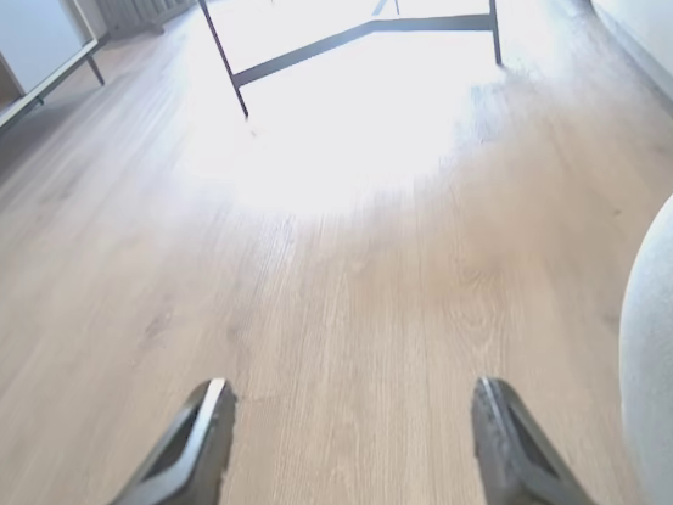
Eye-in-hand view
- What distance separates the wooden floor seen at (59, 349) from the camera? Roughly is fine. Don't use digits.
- one hundred eight centimetres
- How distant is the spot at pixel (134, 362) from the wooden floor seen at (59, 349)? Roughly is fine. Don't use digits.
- twenty centimetres
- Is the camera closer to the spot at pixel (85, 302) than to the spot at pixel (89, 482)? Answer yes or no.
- no
